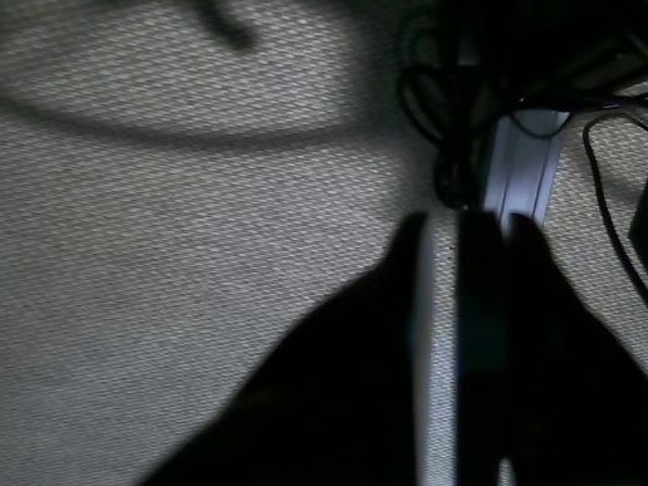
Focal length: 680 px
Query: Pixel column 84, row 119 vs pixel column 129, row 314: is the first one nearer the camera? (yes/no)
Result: Yes
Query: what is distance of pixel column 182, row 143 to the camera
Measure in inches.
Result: ~27.0 inches
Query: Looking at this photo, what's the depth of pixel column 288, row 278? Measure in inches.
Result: ~29.6 inches
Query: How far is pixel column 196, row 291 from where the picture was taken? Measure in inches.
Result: ~30.4 inches
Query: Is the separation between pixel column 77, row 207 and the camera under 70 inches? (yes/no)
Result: Yes
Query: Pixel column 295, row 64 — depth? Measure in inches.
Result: ~25.0 inches
